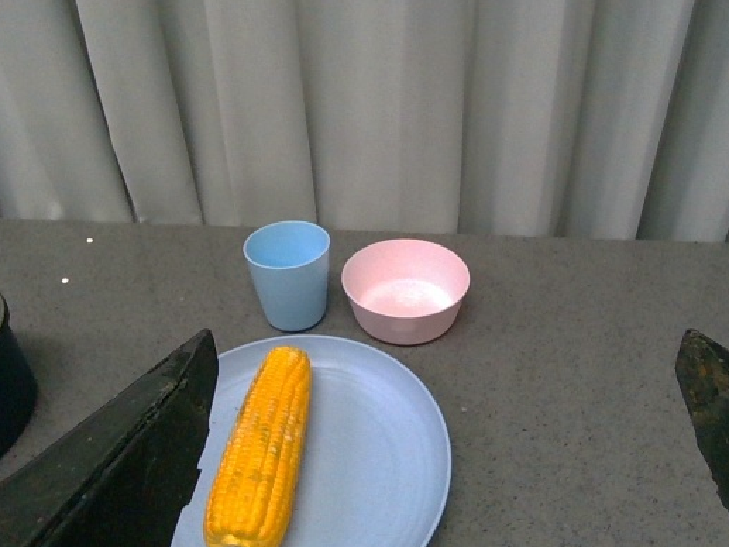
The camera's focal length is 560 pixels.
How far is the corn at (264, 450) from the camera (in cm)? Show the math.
Physical span: about 4.9 cm
Endpoints: (227, 443), (301, 458)
Apparent span = sqrt((301 - 227)^2 + (458 - 443)^2) = 76 px
Distance from the camera = focal length * physical span / apparent span = 560 * 4.9 / 76 = 36.1 cm
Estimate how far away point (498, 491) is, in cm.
38.8
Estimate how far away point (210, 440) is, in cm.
41.7
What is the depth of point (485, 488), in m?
0.389
